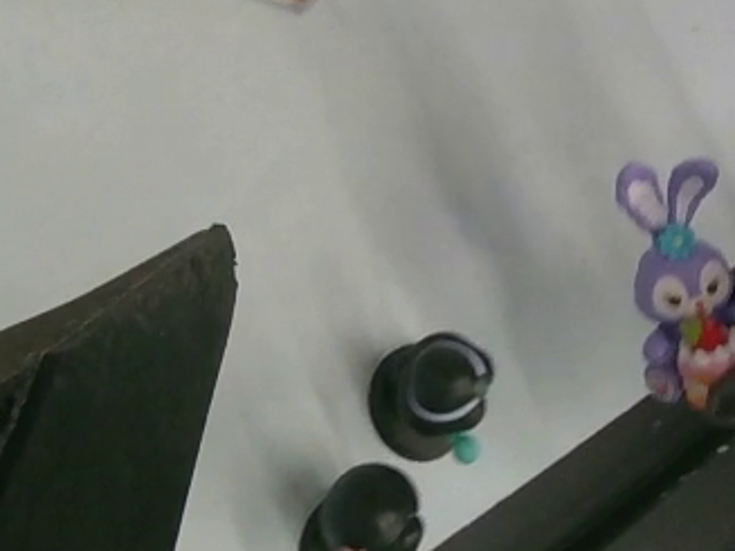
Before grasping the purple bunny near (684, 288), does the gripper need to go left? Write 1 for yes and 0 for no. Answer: 0
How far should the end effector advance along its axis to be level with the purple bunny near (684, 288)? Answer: 7.9 cm
